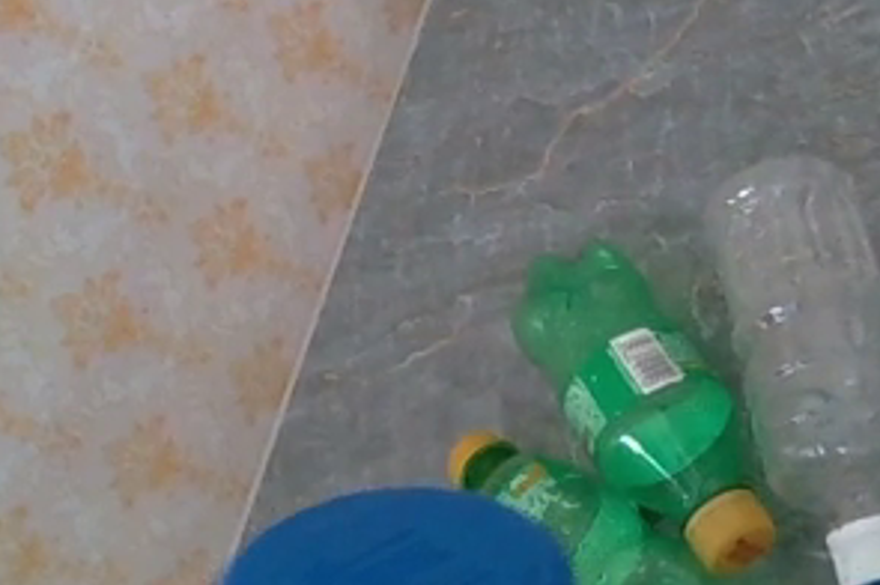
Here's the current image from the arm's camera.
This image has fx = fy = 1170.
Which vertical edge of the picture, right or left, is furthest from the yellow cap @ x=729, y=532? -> left
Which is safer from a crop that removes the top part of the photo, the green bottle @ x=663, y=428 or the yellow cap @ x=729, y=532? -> the yellow cap
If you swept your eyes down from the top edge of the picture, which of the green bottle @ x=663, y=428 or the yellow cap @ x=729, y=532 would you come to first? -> the green bottle
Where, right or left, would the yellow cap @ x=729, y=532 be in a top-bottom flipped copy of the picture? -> right
